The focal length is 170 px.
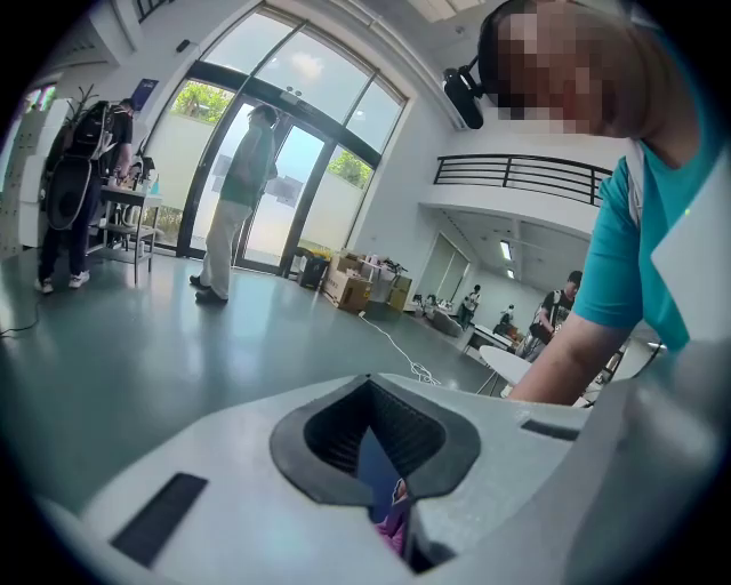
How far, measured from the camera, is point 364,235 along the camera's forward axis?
10.352ft

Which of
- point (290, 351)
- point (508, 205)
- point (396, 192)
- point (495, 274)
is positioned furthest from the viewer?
point (495, 274)

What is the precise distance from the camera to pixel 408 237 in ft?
12.54

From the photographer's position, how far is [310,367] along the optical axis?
1.10m

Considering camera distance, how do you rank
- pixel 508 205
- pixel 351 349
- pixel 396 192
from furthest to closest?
pixel 396 192, pixel 508 205, pixel 351 349

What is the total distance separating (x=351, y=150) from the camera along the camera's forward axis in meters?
2.55

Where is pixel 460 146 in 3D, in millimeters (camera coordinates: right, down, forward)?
(2162, -3346, 3074)

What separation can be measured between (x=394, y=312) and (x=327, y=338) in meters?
2.12

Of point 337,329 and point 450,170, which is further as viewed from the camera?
point 450,170

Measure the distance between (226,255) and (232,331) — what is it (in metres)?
0.62

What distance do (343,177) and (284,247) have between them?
1.61m

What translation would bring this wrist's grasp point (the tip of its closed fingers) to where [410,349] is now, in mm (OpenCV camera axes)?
(511, 692, 1928)

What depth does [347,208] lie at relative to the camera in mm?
3037

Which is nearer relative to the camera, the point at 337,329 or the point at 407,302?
the point at 337,329

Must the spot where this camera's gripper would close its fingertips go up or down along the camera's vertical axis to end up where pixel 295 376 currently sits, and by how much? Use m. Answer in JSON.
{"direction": "down", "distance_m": 0.495}

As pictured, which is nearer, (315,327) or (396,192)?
(315,327)

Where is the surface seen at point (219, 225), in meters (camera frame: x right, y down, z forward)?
(-1.139, -0.486, 1.033)

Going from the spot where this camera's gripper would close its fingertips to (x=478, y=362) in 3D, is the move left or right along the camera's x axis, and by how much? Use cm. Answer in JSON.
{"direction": "right", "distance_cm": 173.0}

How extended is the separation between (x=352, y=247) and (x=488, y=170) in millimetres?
3106

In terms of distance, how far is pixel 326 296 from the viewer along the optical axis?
2700 mm

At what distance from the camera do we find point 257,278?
224.8 cm

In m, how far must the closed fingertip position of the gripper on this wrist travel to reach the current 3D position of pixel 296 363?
1.18

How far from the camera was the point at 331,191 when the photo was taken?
2.75 m

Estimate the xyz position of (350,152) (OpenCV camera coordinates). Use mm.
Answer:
(-334, -2444, 2602)

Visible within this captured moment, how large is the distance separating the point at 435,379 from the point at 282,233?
2900 millimetres

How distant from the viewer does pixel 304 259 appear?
266.7 cm

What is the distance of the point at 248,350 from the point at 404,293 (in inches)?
122.13
